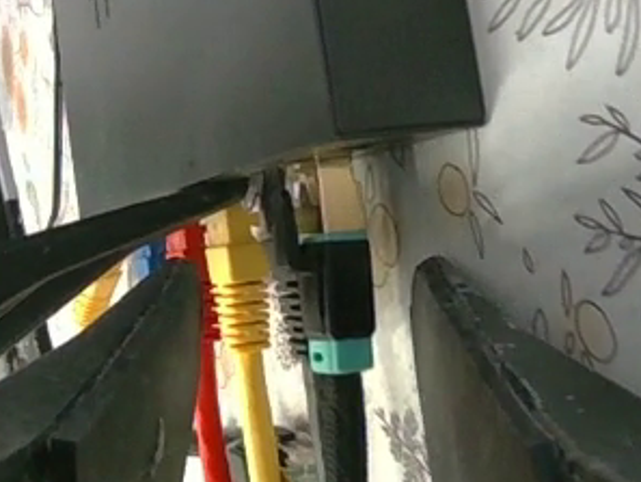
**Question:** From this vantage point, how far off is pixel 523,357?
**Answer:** Around 9.9 centimetres

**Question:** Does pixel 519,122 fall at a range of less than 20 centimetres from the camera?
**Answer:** Yes

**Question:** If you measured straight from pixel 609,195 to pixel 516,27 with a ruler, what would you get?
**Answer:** Around 2.7 centimetres

